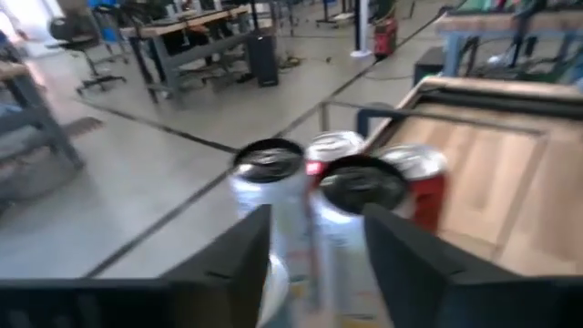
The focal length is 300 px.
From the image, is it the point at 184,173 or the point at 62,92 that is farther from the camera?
the point at 62,92

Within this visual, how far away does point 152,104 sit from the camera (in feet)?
11.768

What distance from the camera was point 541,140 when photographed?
1.697 ft

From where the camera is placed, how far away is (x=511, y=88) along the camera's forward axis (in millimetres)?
675

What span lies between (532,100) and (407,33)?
15.658ft

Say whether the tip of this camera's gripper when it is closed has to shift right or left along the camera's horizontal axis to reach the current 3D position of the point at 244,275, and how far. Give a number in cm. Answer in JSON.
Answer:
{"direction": "left", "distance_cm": 2.1}

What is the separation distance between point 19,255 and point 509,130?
2374 millimetres

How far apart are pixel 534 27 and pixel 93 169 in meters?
3.019

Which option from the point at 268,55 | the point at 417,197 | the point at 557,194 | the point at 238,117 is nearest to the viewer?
the point at 417,197

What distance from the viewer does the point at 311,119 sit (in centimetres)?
269.8

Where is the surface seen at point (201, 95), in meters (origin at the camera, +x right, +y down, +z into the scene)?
(-1.125, -0.877, 3.617)

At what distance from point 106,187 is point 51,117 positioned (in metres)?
0.841

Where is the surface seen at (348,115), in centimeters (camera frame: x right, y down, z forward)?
(49.6, -46.4, 266.4)

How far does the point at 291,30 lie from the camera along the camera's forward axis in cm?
556.5

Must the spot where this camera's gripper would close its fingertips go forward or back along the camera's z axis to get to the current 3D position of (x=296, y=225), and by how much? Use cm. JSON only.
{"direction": "forward", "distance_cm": 9.9}

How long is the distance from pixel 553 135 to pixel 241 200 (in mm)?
603

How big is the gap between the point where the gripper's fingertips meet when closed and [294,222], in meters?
0.100

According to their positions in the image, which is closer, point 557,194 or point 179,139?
point 557,194

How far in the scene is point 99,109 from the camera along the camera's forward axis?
3.663m

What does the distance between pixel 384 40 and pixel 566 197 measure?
371.6 cm

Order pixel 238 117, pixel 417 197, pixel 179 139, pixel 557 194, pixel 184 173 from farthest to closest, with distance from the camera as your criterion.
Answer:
pixel 238 117 → pixel 179 139 → pixel 184 173 → pixel 557 194 → pixel 417 197

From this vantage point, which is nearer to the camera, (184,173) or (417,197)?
(417,197)

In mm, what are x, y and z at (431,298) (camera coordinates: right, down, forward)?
(30, 29, 64)

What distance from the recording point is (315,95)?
10.366 feet

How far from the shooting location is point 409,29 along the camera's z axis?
491.5cm

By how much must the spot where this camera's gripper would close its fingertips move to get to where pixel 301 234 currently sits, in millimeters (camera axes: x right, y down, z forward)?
(-5, 30, 106)

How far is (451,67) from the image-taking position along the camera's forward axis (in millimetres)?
1559
